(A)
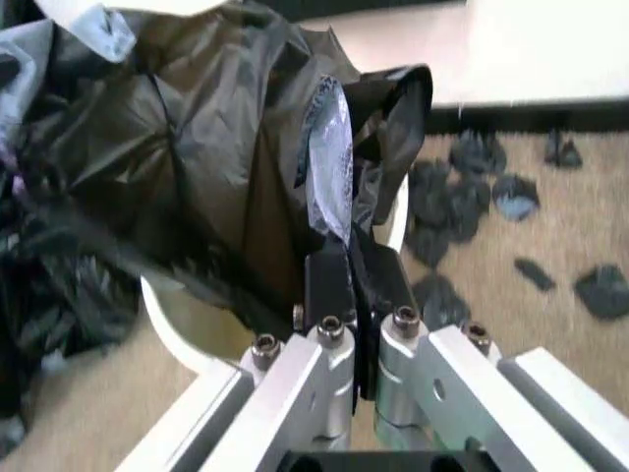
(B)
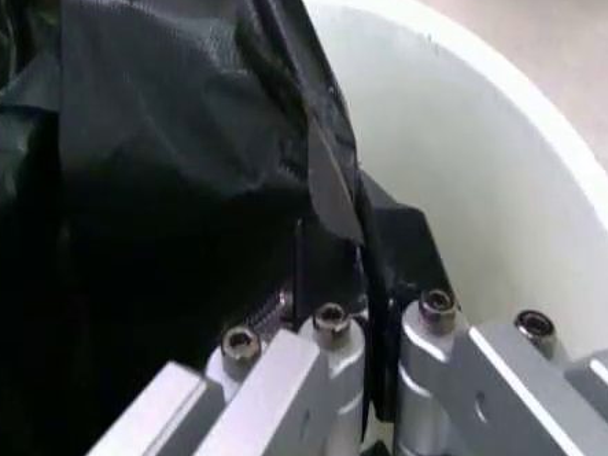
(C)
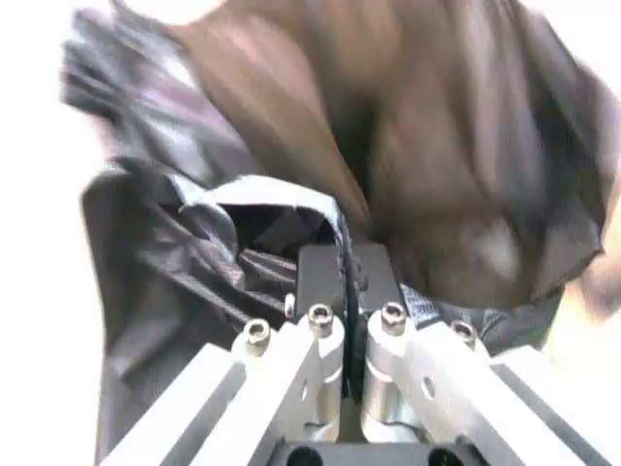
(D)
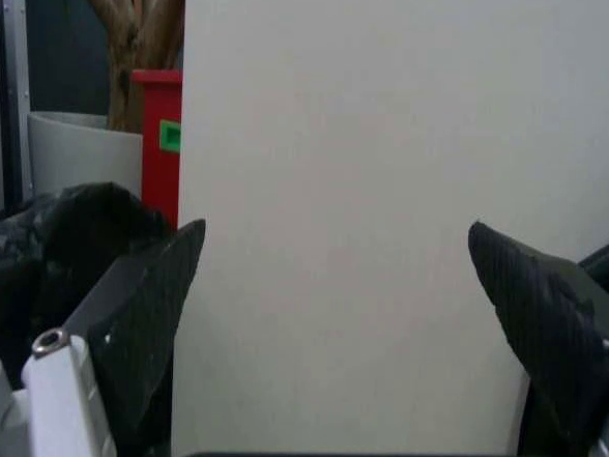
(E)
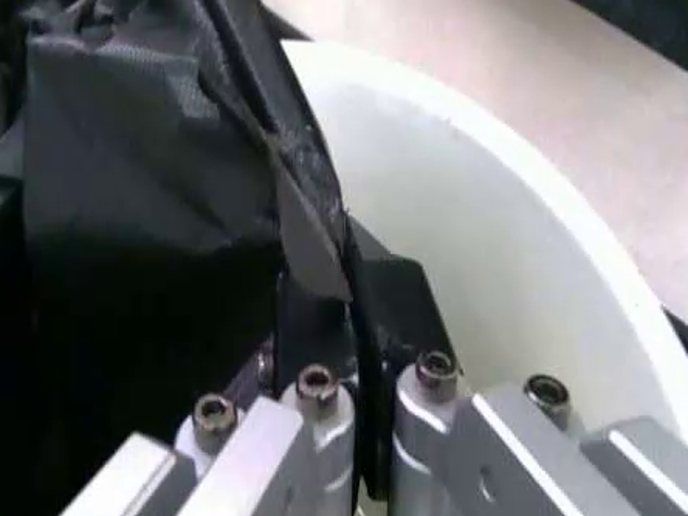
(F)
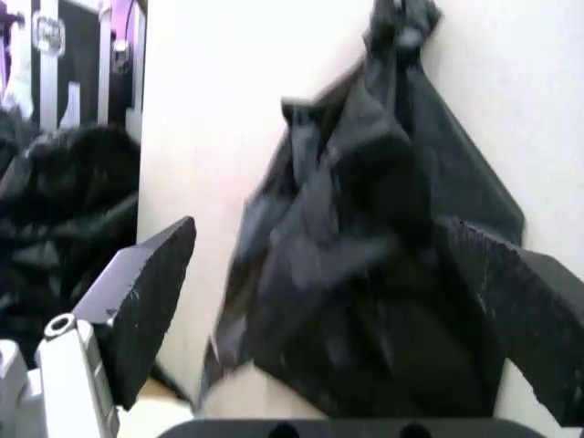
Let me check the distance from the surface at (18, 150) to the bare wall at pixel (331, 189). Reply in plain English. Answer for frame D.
Estimated: 865 millimeters.
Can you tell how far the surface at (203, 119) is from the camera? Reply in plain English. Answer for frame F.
581 millimeters, roughly.
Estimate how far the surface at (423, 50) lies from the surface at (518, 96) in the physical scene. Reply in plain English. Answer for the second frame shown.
About 44 millimeters, straight-line.
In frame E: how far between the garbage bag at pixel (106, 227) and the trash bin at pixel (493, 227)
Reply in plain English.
Straight line: 147 millimeters.
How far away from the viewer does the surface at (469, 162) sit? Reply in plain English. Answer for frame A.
Around 551 millimeters.
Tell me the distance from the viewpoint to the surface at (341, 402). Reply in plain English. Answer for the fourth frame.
I'd estimate 436 millimeters.
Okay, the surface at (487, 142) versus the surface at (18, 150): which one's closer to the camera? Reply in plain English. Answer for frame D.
Should be the surface at (487, 142).
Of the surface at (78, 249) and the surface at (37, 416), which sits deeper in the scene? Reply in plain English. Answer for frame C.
It's the surface at (78, 249).
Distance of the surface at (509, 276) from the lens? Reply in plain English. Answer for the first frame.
It's 472 millimeters away.
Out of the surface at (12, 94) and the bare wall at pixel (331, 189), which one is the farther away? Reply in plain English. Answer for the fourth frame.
The surface at (12, 94) lies farther out.
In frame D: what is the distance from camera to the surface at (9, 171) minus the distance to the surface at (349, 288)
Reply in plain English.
I'd say 379 millimeters.
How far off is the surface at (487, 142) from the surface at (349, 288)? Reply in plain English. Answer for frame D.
Estimated: 198 millimeters.
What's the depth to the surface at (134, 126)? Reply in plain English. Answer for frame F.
I'd say 1049 millimeters.
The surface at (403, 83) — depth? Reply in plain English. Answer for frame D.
Estimated at 369 millimeters.
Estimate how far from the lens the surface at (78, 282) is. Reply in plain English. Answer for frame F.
The camera is 691 millimeters from the surface at (78, 282).
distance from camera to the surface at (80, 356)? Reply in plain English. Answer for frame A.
Approximately 592 millimeters.
